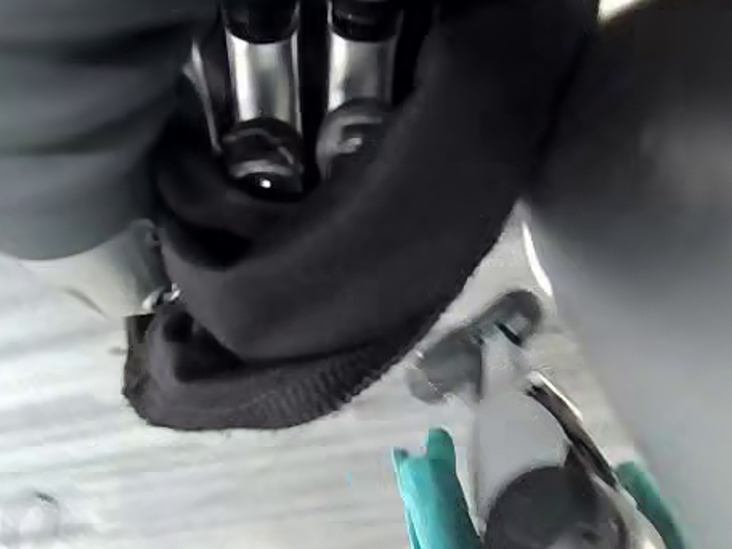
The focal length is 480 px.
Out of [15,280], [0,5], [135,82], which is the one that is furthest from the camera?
[15,280]

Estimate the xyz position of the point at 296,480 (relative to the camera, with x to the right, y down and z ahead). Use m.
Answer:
(-0.133, 0.387, 0.913)

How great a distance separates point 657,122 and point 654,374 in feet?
0.177

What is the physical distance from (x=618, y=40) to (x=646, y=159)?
1.07 inches

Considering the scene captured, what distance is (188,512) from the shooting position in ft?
3.043

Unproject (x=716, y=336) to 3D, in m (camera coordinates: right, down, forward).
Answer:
(0.064, 0.011, 0.097)

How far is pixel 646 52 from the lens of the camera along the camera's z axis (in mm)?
104

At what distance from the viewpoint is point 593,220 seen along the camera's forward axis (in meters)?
0.120

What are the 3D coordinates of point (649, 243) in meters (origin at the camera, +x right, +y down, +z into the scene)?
(0.059, -0.007, 0.109)

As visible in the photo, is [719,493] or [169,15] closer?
[169,15]

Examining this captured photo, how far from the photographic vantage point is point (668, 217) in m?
0.103

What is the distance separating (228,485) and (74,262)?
93.4 cm

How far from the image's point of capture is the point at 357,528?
36.46 inches

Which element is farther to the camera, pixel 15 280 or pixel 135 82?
pixel 15 280

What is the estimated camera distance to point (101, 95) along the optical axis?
0.065 m

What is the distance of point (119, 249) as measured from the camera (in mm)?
100

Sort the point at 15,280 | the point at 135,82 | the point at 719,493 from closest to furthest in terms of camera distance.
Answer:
1. the point at 135,82
2. the point at 719,493
3. the point at 15,280

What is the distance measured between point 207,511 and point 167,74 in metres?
1.026

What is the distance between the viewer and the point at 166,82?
7.1 cm

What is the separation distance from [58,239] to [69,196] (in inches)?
0.63

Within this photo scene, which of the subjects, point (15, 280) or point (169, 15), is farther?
point (15, 280)

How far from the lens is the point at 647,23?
0.105 meters

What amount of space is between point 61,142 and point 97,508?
1099mm
